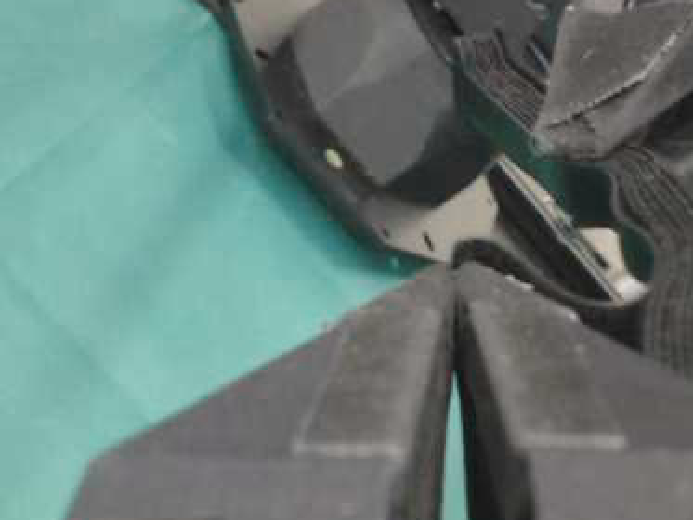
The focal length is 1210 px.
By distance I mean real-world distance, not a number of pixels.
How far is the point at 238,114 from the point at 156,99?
6.3 centimetres

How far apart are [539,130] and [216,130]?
429mm

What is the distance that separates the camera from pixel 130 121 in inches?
21.25

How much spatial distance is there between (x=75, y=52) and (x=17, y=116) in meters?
0.07

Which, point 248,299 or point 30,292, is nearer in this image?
point 30,292

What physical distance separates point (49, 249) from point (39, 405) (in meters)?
0.07

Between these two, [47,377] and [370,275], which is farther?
[370,275]

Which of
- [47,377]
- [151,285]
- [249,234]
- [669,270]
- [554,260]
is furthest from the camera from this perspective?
[554,260]

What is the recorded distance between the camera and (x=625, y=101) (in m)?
0.17

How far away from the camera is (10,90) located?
48.7 centimetres

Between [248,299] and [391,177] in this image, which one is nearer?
[248,299]

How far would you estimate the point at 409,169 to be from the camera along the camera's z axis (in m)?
0.64

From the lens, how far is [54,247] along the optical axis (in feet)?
1.50

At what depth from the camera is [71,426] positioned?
1.351 feet

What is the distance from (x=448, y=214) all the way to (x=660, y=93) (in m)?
0.52

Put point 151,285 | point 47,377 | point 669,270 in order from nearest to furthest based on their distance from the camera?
point 669,270 → point 47,377 → point 151,285

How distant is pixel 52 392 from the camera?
41.4 cm

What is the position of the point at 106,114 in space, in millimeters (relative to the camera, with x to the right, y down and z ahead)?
(-103, -63, 529)

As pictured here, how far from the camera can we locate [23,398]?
15.85 inches

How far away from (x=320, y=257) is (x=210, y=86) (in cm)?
10.3

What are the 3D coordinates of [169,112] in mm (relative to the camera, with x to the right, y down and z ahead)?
(-82, -69, 571)

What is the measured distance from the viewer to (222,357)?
1.630 feet

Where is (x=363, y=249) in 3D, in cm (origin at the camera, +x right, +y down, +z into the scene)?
(0.9, -0.5, 64.2)
